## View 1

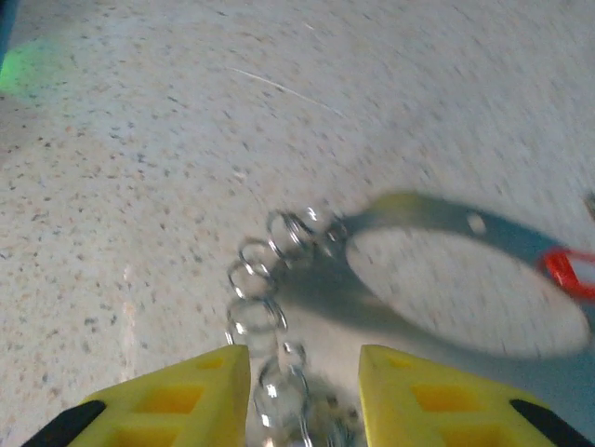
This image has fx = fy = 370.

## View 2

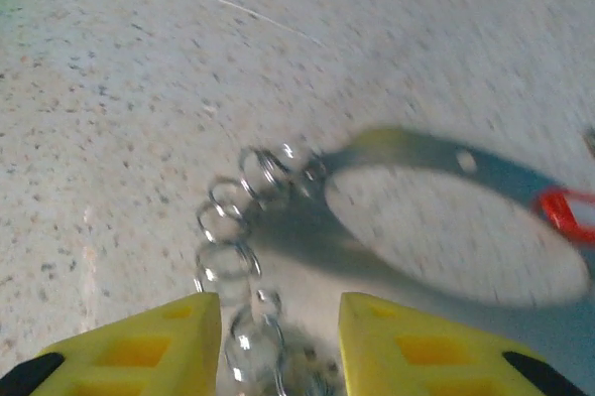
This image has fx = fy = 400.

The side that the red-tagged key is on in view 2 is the right.
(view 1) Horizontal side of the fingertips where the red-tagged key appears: right
